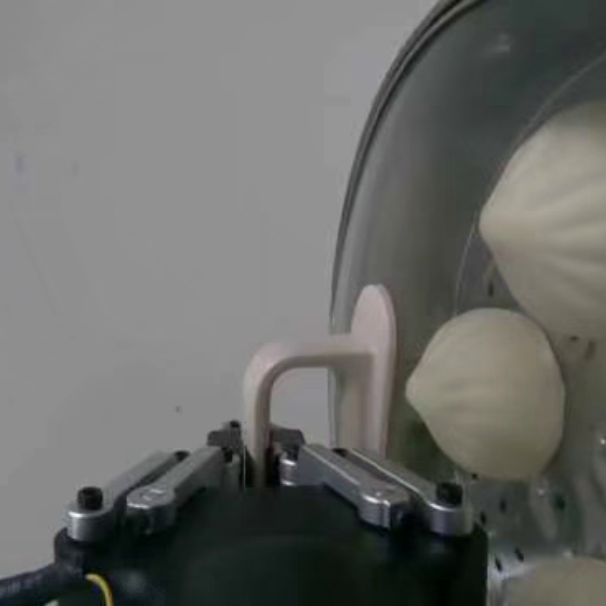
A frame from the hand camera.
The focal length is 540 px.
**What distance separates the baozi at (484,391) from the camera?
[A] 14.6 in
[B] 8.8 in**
B

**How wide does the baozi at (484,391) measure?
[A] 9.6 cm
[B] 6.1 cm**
B

